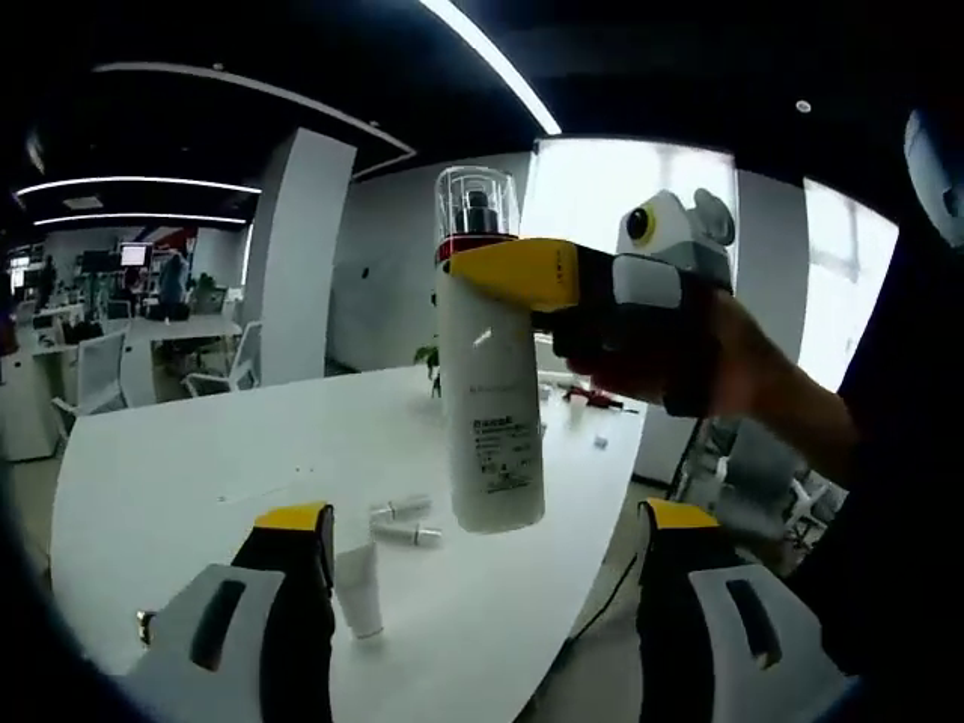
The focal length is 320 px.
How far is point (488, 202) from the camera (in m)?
0.129
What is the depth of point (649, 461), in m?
2.205
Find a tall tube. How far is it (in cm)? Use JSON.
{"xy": [487, 347], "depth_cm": 11.9}
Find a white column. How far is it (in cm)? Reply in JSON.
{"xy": [306, 179], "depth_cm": 225.6}
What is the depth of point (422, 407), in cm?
111.0
